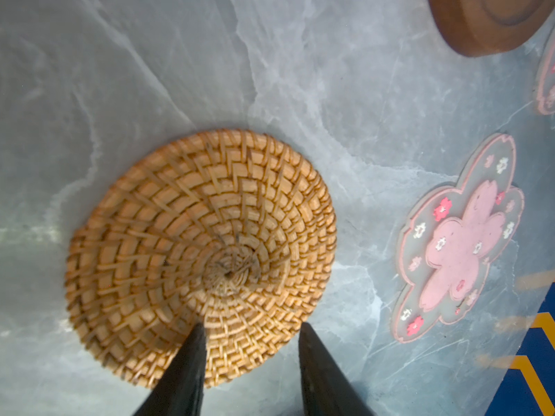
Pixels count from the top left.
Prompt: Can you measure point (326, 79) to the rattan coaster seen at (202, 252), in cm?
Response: approx. 8.1 cm

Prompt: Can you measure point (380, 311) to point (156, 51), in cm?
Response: approx. 18.6 cm

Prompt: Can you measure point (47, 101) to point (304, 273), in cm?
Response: approx. 10.9 cm

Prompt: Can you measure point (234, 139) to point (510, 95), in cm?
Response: approx. 18.9 cm

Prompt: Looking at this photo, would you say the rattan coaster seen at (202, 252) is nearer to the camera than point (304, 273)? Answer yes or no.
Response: yes

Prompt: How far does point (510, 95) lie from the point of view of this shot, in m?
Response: approx. 0.165 m

